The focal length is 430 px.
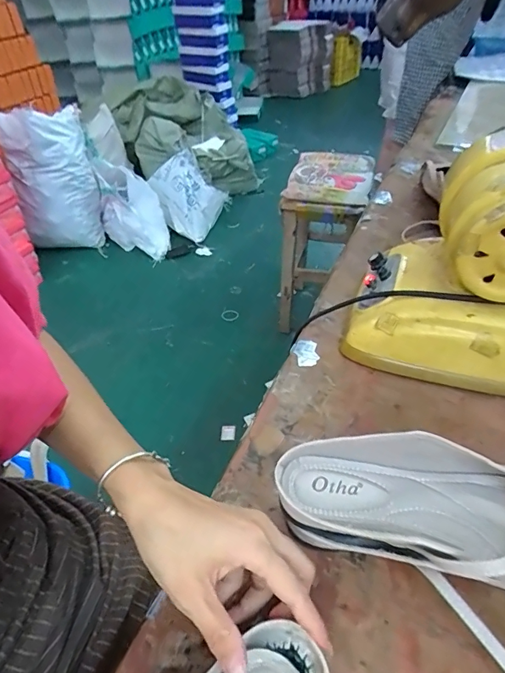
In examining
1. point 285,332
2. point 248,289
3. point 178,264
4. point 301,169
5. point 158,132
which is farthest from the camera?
point 158,132

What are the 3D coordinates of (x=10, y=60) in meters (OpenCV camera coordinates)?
(-1.226, -1.395, 2.170)

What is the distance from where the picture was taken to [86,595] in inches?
14.66

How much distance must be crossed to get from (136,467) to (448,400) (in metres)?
0.318

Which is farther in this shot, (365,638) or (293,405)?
(293,405)

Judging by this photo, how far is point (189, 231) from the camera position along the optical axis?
6.852 feet

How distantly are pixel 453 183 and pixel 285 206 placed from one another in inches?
35.02

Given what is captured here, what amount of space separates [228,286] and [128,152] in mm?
1068

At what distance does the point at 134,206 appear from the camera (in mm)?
1982

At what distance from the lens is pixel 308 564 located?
0.952 ft

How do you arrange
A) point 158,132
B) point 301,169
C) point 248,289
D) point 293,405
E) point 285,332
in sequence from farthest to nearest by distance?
point 158,132
point 248,289
point 285,332
point 301,169
point 293,405

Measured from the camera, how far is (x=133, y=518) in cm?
28.3

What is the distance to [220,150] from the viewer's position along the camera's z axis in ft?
7.979

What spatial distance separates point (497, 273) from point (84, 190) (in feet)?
6.884

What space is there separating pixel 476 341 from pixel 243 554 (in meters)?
0.294

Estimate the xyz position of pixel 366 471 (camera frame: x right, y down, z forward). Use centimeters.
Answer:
(8.9, 10.6, 33.5)

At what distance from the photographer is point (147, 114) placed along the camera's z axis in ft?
7.968

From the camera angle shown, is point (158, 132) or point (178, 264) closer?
point (178, 264)

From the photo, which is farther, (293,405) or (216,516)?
(293,405)

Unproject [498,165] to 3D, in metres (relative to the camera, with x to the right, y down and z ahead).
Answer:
(0.224, -0.156, 0.391)

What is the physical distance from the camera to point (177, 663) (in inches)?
11.24

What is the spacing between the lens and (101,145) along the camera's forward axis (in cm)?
231.5

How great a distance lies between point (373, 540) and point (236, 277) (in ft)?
5.680
